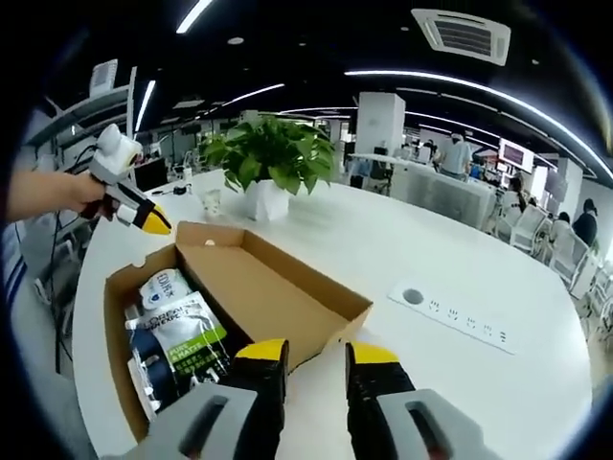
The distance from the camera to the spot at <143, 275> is 24.7 cm.
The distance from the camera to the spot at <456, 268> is 41.3 cm.
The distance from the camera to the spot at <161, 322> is 17.3 cm.
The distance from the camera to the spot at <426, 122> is 469.8 cm.
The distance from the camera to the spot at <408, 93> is 374.3 cm.
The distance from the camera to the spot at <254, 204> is 55.3 cm.
